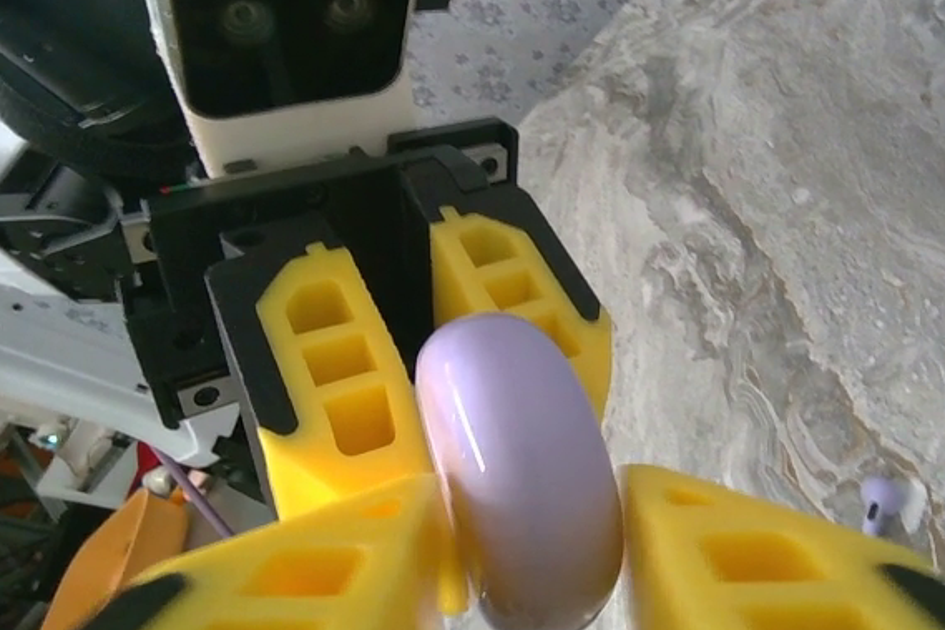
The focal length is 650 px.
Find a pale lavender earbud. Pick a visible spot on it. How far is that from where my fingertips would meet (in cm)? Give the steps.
Where the fingertips would meet: pixel (531, 499), depth ≈ 9.3 cm
Pale lavender earbud: pixel (881, 494), depth ≈ 26.8 cm
Ahead = object depth − fingertip depth = 26.8 − 9.3 = 17.5 cm
Right of the fingertips ≈ 14.8 cm
Down from the fingertips ≈ 6.5 cm
Total distance = √(ahead² + right² + down²) = √(17.5² + 14.8² + 6.5²) = 23.8 cm
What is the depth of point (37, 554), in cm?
256.1
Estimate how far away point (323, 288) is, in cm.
12.0
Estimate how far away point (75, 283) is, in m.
0.233
